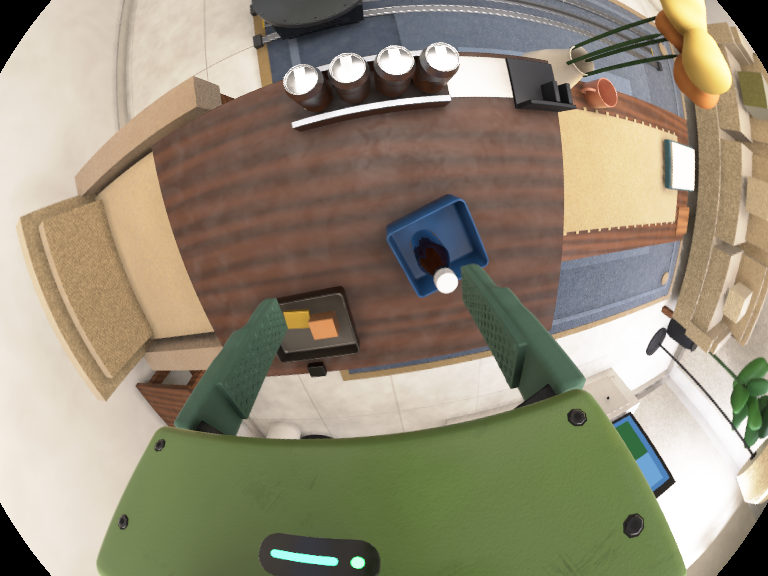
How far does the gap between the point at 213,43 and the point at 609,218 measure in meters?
2.031

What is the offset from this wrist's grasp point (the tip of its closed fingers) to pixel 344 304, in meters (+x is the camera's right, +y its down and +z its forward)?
(-0.062, 0.023, 0.322)

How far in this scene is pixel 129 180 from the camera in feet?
1.801

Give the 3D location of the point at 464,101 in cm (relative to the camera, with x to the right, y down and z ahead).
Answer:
(13.3, -30.8, 34.9)

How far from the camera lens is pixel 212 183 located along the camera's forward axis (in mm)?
392

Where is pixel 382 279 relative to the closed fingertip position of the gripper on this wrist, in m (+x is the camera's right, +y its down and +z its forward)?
(0.006, -0.022, 0.341)

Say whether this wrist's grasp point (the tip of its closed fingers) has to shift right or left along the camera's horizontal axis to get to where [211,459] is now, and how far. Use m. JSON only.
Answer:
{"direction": "left", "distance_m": 0.028}

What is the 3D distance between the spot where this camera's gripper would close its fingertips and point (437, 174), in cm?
33.9

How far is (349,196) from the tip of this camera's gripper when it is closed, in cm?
32.0

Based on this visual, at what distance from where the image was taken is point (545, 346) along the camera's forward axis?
7.1 cm

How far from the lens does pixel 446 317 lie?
1.730ft

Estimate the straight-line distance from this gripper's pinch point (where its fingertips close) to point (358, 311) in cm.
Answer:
37.4

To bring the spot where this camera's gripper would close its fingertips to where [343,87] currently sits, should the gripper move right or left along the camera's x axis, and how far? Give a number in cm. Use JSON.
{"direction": "left", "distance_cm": 4.2}

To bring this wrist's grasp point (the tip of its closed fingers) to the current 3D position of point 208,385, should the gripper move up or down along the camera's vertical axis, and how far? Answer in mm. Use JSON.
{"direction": "down", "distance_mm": 30}

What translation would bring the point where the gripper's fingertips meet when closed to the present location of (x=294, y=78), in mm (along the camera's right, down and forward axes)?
(-104, -270, 101)

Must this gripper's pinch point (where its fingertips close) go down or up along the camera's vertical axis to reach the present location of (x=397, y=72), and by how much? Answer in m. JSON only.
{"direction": "up", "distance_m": 0.271}

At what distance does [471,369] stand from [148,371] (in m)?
1.996

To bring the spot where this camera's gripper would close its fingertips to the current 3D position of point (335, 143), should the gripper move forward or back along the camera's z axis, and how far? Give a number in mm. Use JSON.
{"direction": "forward", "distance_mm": 233}

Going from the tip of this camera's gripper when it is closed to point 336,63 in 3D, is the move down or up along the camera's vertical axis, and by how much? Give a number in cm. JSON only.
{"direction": "up", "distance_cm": 28.4}

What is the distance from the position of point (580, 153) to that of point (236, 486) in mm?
1094
